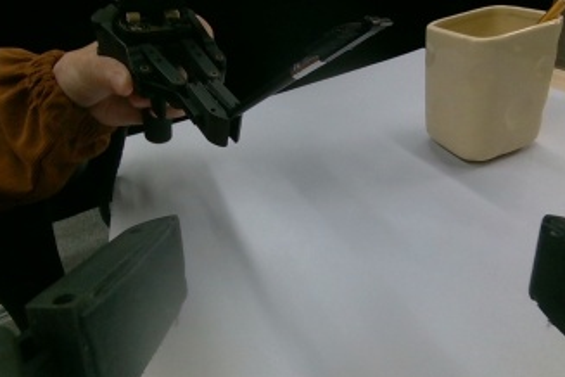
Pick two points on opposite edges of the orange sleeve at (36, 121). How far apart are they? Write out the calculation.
Actual span ≈ 12.3 cm
Edges: (36, 54), (36, 201)
Apparent span = 201 - 54 = 147 px
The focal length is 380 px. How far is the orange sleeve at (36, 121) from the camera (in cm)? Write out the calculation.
Depth = focal length * actual span / apparent span = 380 * 12.3 / 147 = 31.8 cm
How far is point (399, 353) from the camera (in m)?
0.207
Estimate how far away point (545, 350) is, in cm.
19.5
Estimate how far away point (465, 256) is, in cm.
25.5
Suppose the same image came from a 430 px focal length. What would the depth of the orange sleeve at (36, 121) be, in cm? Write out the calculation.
Depth = focal length * actual span / apparent span = 430 * 12.3 / 147 = 36.0 cm
